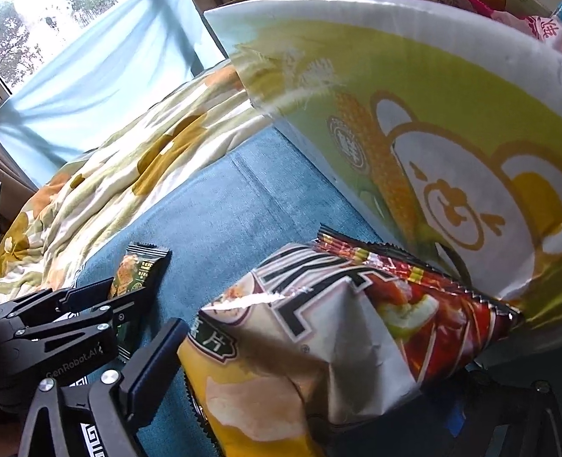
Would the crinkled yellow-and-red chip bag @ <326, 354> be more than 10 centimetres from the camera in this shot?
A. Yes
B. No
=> B
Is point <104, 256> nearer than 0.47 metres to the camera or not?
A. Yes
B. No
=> A
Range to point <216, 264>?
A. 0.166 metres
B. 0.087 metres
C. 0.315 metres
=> A
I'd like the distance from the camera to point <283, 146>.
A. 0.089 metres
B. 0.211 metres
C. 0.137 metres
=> B
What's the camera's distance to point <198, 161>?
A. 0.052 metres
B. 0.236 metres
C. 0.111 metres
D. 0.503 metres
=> D
